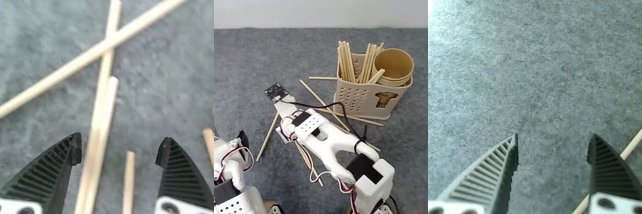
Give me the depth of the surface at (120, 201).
5.4 inches

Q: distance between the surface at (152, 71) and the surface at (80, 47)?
1.9 inches

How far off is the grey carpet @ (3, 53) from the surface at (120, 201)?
4.9 inches

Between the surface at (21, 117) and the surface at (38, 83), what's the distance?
1.0 inches

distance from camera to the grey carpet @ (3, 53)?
5.1 inches

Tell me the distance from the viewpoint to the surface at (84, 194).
5.2 inches

